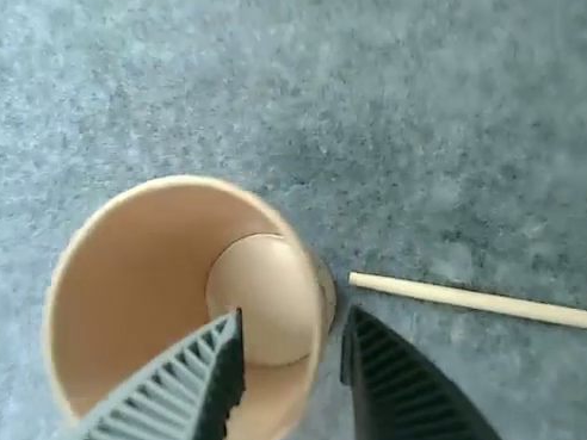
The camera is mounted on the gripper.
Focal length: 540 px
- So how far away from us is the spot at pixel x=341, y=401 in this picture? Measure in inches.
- Approximately 8.1 in.
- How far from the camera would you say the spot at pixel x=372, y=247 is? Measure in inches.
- The depth is 8.1 in.
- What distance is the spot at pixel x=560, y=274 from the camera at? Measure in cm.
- Its depth is about 19.1 cm.
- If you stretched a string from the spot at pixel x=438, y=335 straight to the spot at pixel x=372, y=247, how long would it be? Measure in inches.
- Straight line: 1.6 in.
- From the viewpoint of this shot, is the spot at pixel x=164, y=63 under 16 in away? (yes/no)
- Yes.
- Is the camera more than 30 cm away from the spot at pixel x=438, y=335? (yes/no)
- No.
